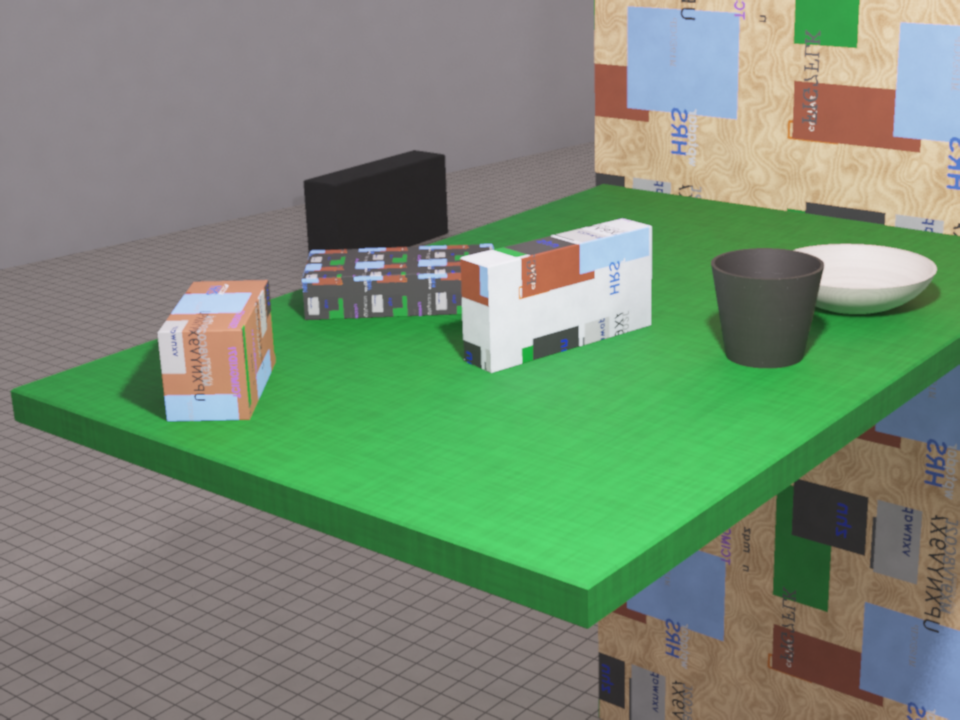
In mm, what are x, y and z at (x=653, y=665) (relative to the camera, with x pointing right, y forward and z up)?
(232, 2014, -408)

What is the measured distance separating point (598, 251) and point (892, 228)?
48.3 cm

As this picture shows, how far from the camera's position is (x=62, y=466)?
3002 mm

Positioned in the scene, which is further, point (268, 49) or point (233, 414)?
point (268, 49)

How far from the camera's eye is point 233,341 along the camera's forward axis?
1.127 meters

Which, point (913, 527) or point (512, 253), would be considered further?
point (913, 527)

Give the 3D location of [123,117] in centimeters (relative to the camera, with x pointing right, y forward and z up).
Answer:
(-106.7, 450.9, 72.6)

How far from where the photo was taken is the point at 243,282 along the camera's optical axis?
1239mm

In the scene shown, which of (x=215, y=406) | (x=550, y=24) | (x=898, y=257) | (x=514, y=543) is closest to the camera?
(x=514, y=543)

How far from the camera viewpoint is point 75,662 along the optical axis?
2.293m

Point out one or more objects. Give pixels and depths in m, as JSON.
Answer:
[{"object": "cup", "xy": [766, 305], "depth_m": 1.189}]

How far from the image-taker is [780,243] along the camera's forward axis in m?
1.565

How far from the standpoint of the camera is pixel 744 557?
1867 mm

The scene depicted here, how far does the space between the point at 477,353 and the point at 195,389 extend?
0.773ft

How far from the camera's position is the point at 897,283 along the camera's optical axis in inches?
54.50

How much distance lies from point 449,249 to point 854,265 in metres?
0.382

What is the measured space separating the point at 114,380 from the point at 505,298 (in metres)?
0.329

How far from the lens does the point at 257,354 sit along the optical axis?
1.186 m
